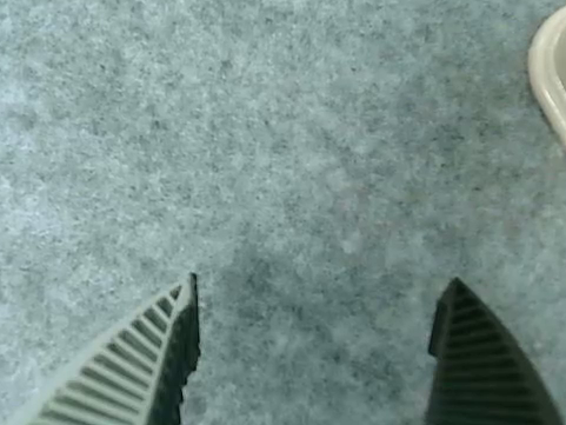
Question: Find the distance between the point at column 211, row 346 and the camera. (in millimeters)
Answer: about 159 mm

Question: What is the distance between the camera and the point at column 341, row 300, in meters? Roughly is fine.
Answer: about 0.16 m

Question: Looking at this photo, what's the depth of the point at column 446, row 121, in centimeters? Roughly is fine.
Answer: about 16 cm

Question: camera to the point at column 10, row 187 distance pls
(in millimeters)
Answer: about 153 mm

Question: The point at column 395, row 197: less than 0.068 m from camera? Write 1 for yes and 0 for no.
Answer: 0

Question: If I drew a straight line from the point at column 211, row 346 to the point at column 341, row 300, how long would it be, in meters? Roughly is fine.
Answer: about 0.04 m

